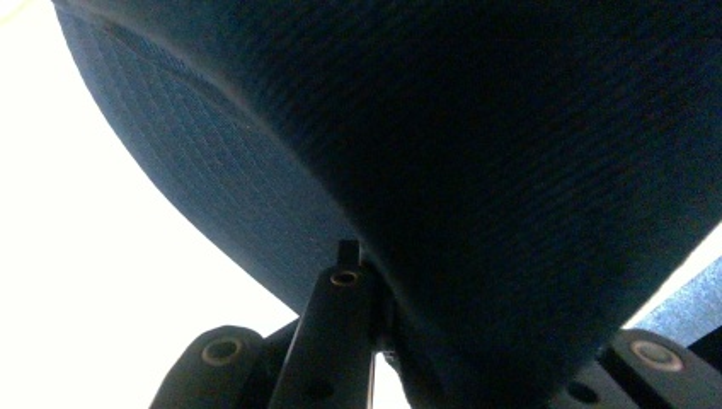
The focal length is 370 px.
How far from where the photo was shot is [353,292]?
0.257 feet

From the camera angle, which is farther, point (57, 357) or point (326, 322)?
point (57, 357)

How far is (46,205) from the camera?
0.170 m

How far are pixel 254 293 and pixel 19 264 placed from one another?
11.1 centimetres

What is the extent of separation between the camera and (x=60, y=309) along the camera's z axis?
18.6 cm

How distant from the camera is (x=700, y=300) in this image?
0.739 feet

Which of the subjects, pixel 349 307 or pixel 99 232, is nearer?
pixel 349 307

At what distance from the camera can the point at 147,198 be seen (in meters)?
0.177

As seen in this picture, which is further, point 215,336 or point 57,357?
point 57,357

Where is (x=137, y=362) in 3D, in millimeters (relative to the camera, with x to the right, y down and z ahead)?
(-122, 87, 201)

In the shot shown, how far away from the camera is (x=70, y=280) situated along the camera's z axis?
0.182 m

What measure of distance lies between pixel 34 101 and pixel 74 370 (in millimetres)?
141

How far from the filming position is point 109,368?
0.200 metres

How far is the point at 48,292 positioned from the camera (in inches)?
7.19

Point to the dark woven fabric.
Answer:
(475,154)

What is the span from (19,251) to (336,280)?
181 mm

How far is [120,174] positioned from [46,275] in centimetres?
6.5

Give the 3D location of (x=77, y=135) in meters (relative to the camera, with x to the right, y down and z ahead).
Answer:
(-0.125, -0.030, 0.162)
